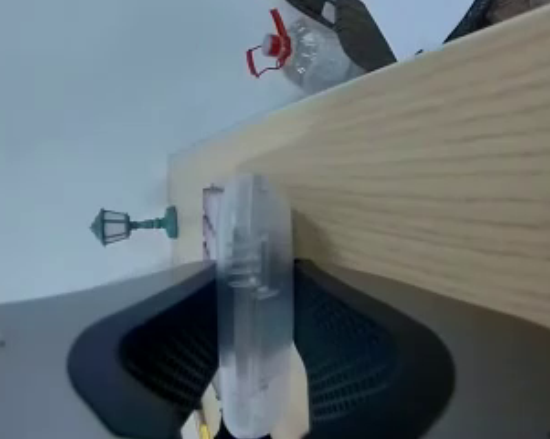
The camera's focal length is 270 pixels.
What's the z-distance of pixel (231,35) from the camera? I need it in cm. 70.5
What's the z-distance of pixel (95,77) from the camera? I need it in cm. 57.1
What's the z-distance of pixel (28,139) from the camera? I need it in cm. 53.0
What's the z-distance of pixel (116,207) from the camera? I need it in cm. 67.0
What's the z-distance of pixel (74,277) from the camera? I need it in cm. 64.6
What's the z-distance of pixel (223,6) from the camera? I need it in cm. 67.3
Report the depth value at pixel (353,61). I need it in cm. 53.9
